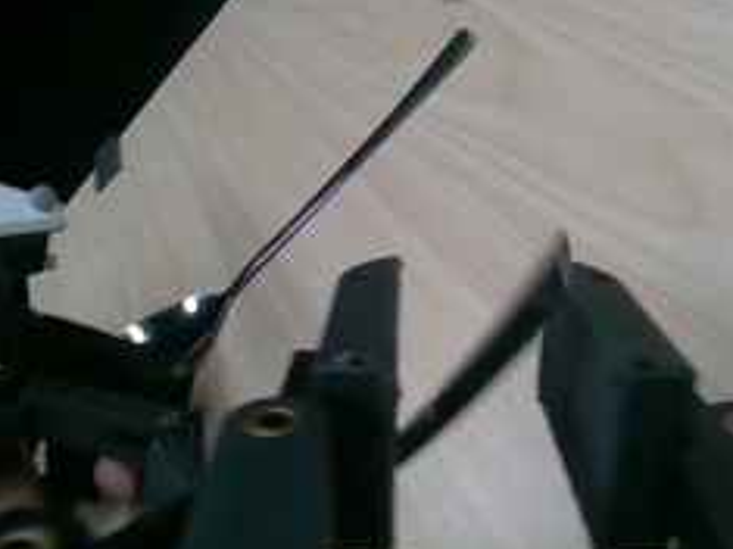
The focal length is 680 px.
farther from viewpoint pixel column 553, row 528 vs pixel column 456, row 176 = Pixel column 456, row 176
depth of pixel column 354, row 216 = 0.237 metres
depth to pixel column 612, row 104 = 0.182 metres
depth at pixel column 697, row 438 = 0.067 metres
